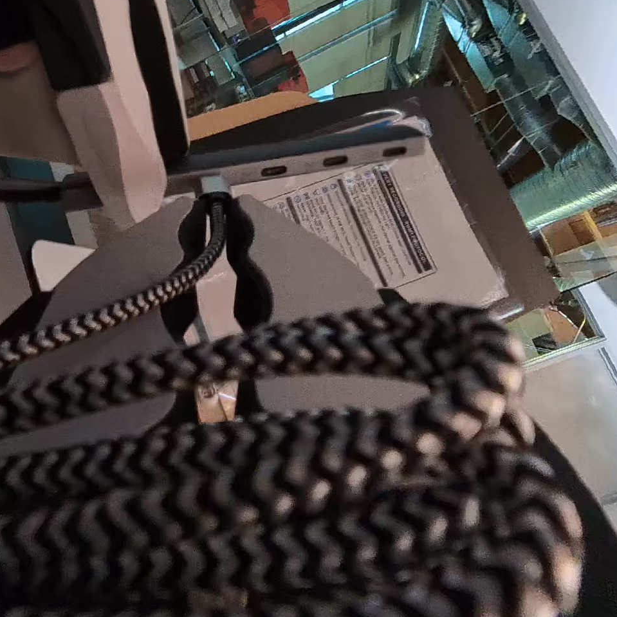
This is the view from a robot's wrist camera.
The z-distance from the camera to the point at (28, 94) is 12 cm.
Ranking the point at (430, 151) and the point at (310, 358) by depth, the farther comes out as the point at (430, 151).
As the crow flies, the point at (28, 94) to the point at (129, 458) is 11 cm.
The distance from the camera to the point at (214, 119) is 51 cm.
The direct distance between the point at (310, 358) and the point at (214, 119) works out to 50 cm.
